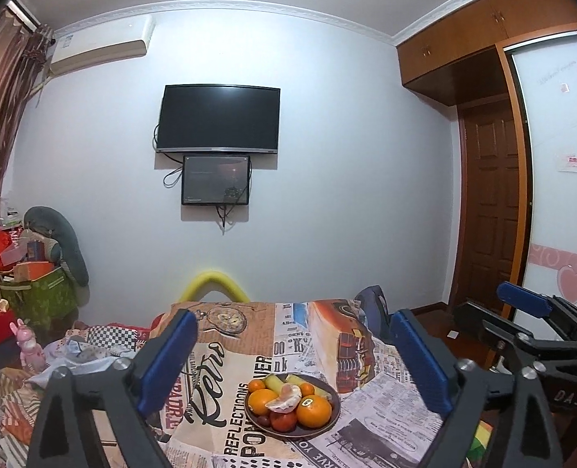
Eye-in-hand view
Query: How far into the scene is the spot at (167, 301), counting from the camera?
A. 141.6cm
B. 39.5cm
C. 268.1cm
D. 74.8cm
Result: A.
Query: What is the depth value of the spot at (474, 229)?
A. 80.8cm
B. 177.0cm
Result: B.
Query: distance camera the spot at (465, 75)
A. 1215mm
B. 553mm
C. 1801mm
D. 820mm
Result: A.
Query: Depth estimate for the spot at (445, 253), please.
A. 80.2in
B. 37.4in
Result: A.
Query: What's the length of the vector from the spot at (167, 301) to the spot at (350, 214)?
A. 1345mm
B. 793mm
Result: A.
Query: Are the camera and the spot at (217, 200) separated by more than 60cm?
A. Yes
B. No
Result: A.
